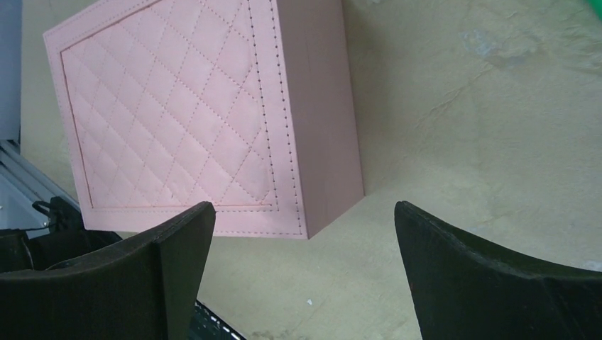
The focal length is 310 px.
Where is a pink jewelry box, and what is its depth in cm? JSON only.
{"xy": [204, 83], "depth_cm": 18.3}
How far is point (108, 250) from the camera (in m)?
0.085
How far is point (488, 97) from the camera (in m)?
0.207
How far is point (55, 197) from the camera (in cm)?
48.9
